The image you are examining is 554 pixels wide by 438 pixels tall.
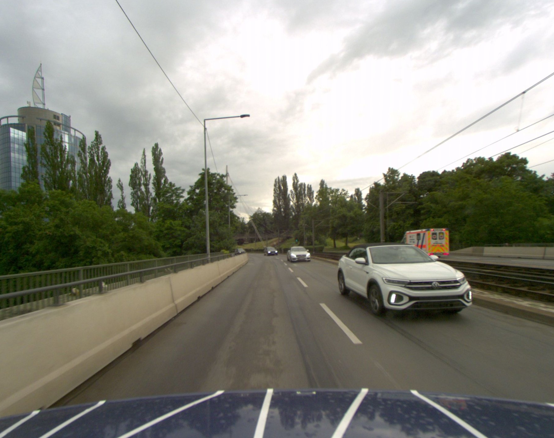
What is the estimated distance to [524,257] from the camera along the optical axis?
2289 centimetres

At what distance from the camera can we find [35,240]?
26.8 m

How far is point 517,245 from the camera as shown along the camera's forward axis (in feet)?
89.7

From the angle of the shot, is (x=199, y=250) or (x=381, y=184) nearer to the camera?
(x=199, y=250)

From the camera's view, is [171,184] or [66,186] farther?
[66,186]

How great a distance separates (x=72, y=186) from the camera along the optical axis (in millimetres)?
64793

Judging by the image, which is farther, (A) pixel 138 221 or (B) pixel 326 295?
(A) pixel 138 221

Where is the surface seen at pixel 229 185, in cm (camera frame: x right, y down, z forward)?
(-935, -634, 5565)

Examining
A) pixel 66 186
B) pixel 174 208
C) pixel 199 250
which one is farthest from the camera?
pixel 66 186

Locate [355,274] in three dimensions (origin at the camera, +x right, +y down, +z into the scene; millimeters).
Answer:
(1998, 1431, 7110)

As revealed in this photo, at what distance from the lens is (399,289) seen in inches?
249

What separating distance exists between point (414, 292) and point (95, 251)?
2771 centimetres

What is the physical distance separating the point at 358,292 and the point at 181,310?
4.41 meters

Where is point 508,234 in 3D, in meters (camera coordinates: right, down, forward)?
(23.37, 1.70, 28.79)

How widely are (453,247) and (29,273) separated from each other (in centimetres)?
3693

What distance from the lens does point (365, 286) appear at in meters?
6.61

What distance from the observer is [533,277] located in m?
11.6

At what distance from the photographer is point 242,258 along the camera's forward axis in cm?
2219

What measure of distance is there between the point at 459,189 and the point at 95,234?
4827cm

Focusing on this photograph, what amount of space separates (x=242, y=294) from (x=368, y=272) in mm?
4582

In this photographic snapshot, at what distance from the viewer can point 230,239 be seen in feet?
141

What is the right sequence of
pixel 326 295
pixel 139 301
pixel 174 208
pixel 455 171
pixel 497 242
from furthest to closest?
pixel 455 171 > pixel 174 208 > pixel 497 242 > pixel 326 295 > pixel 139 301

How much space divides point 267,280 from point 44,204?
1361 inches
